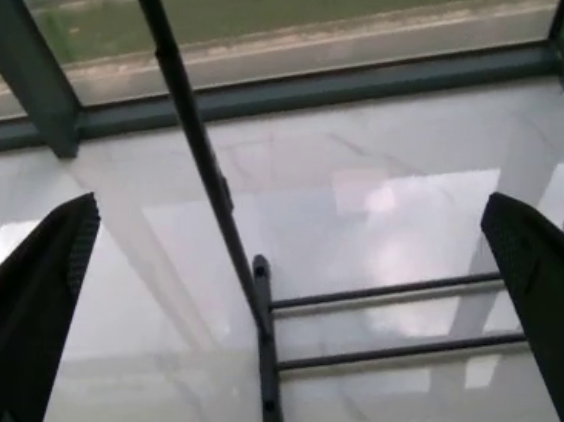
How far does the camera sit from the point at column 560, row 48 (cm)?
126.5 centimetres
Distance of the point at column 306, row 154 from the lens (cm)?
121.9 centimetres
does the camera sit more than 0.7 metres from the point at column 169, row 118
Yes
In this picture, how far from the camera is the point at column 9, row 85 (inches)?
42.5 inches
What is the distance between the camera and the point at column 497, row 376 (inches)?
35.8 inches
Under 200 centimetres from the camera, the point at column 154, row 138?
Yes
